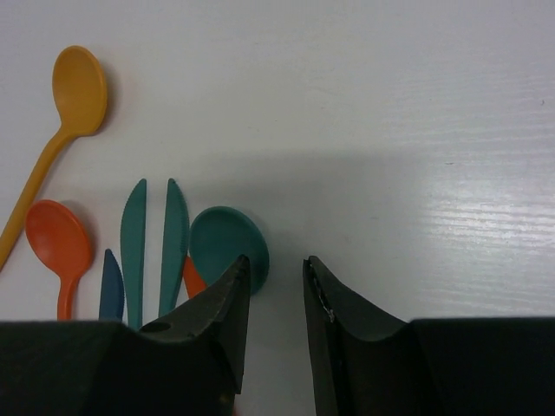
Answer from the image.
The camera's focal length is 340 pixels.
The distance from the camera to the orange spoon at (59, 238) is 17.7 centimetres.
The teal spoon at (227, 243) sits 2.5 centimetres from the gripper's fingertips.
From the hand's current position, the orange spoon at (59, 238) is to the left.
